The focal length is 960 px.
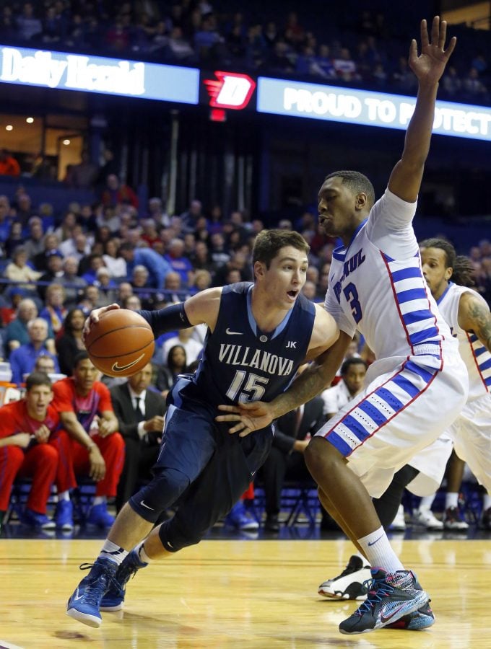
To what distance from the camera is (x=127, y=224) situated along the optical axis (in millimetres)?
14469

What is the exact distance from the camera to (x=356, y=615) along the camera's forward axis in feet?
11.9

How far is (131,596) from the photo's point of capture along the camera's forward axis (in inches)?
176

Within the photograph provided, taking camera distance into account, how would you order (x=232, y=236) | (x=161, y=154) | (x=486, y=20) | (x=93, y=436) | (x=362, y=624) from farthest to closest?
(x=486, y=20), (x=161, y=154), (x=232, y=236), (x=93, y=436), (x=362, y=624)

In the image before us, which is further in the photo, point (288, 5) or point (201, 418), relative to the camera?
point (288, 5)

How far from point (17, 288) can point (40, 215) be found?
3629 millimetres

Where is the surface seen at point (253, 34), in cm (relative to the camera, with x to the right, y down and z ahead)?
(17, -585, 1923)

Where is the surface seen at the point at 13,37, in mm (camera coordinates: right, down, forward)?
(-3769, -4671, 15508)

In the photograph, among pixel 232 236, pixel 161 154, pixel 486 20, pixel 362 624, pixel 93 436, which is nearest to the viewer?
pixel 362 624

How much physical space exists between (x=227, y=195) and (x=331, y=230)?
1690 centimetres

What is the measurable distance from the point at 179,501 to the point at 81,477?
3792 millimetres

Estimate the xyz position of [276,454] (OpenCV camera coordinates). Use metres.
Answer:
(0.26, 1.09, 8.02)

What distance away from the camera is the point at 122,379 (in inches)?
350

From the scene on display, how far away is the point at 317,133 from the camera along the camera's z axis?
71.9 feet

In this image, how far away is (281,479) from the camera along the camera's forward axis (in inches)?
318

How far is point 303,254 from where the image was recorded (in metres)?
4.05

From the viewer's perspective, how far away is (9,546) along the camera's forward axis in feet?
20.0

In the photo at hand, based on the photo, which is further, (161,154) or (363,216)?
(161,154)

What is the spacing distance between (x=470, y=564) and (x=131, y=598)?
2563 mm

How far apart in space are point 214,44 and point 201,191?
3809 millimetres

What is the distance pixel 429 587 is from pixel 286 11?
1933 cm

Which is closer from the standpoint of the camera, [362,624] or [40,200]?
[362,624]

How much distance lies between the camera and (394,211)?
390 centimetres
